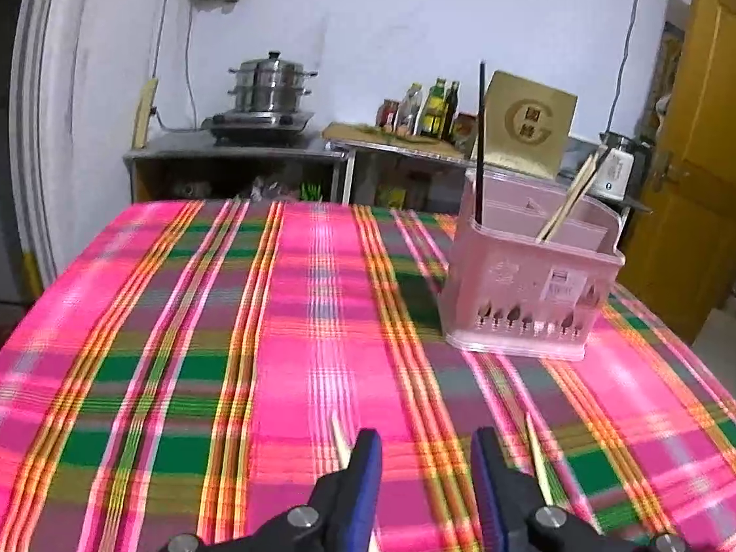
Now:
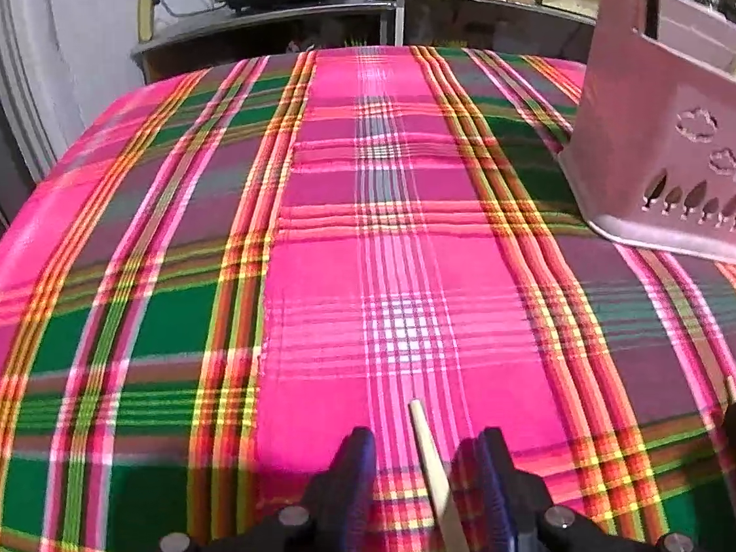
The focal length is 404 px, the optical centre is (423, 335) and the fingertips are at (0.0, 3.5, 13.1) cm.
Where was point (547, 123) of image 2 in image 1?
[436, 272]
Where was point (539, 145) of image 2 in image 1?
[426, 289]
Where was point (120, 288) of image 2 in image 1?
[161, 350]
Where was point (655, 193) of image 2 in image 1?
[485, 315]
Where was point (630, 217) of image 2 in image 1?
[471, 331]
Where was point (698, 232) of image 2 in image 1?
[523, 338]
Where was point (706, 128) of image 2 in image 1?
[509, 273]
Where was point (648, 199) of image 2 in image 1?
[481, 319]
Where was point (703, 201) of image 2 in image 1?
[521, 316]
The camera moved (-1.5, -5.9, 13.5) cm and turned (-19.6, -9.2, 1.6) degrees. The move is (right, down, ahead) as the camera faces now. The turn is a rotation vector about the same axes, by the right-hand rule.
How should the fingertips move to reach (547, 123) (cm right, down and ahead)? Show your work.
Match in image 1: (436, 272)
Lens distortion: too large to triangulate
Depth ≈ 27.7 cm
Right of the camera ≈ 9.8 cm
Down from the camera ≈ -16.8 cm
From the fingertips = (right, down, depth) - fingertips = (9.8, -16.8, 27.7) - (0.0, 3.5, 13.1) = (9.8, -20.3, 14.6) cm
Between the fingers? no
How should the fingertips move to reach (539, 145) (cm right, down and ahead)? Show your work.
Match in image 1: (426, 289)
Lens distortion: too large to triangulate
Depth ≈ 25.1 cm
Right of the camera ≈ 8.1 cm
Down from the camera ≈ -13.2 cm
From the fingertips = (right, down, depth) - fingertips = (8.1, -13.2, 25.1) - (0.0, 3.5, 13.1) = (8.1, -16.7, 12.0) cm
Between the fingers? no
